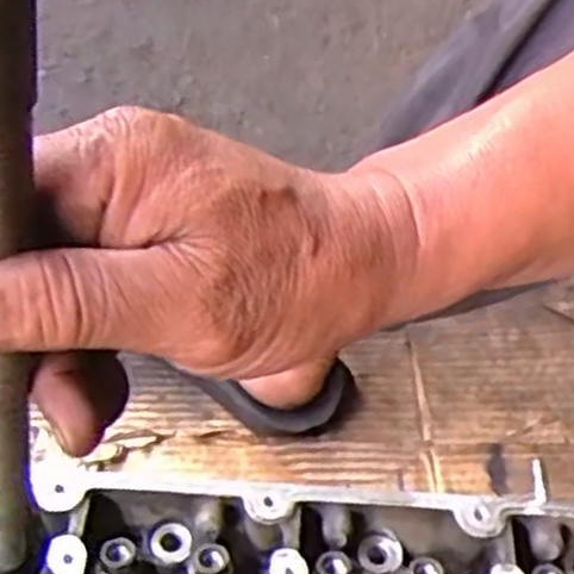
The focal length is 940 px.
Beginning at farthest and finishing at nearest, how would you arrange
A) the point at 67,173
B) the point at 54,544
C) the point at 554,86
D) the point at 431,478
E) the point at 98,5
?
1. the point at 98,5
2. the point at 431,478
3. the point at 54,544
4. the point at 554,86
5. the point at 67,173

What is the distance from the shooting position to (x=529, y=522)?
0.475 meters

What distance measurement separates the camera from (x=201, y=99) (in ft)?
2.803

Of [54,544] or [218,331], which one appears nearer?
[218,331]

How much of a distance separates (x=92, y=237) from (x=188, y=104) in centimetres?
63.8

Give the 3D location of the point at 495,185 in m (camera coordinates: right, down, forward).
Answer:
(0.059, -0.029, 0.262)

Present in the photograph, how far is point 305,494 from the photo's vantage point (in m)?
0.476

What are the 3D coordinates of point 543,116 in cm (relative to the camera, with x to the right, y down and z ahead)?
(7.5, -5.0, 27.0)

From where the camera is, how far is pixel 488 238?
0.860ft

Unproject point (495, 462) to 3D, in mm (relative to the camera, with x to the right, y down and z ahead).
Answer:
(137, 114, 619)

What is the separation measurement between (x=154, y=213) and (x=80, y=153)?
0.92 inches

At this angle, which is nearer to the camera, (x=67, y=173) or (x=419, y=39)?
(x=67, y=173)

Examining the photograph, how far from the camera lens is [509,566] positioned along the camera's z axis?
1.480 ft

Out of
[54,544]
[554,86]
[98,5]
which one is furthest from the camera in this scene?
[98,5]

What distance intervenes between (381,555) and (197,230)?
312mm

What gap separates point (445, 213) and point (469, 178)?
0.014 m

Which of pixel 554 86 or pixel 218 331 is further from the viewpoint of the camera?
pixel 554 86

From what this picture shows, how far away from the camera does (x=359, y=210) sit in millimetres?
251

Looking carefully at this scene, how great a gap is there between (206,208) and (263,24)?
78.4 centimetres

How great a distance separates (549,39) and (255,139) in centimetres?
40.3

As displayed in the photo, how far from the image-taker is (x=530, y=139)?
26.6 centimetres

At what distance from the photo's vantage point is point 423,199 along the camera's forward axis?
26.0cm

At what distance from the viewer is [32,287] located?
212mm
